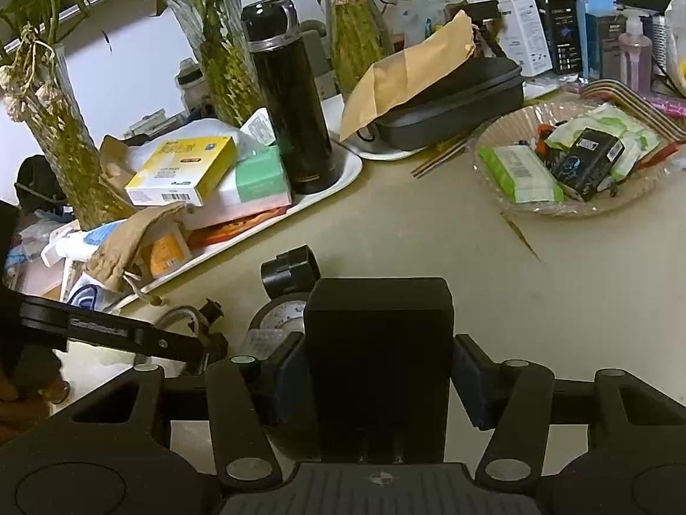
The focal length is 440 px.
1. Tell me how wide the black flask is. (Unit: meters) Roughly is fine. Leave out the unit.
0.06
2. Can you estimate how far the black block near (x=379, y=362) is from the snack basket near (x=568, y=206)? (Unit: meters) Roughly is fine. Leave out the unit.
0.33
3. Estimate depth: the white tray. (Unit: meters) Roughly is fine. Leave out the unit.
0.55
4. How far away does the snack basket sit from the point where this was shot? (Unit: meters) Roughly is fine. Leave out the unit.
0.39
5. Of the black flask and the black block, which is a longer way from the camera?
black flask
